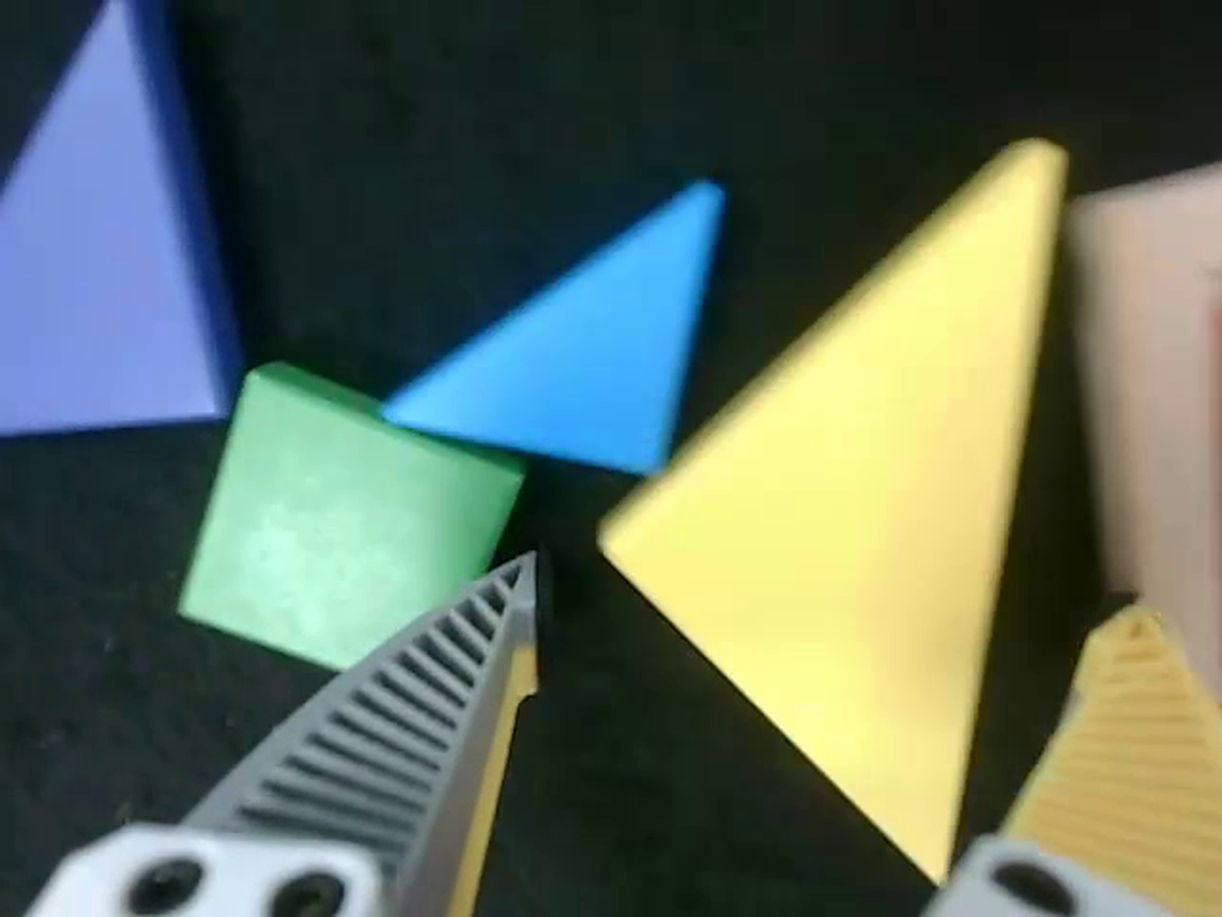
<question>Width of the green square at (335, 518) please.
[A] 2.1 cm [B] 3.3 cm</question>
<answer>[B]</answer>
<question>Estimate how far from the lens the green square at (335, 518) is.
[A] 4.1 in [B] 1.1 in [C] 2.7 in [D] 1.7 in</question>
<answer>[A]</answer>
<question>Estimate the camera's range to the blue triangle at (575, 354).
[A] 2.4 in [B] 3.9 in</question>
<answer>[B]</answer>
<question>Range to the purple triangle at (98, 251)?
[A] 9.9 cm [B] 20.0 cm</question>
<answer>[A]</answer>
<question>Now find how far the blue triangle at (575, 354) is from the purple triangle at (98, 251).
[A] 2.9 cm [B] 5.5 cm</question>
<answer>[B]</answer>
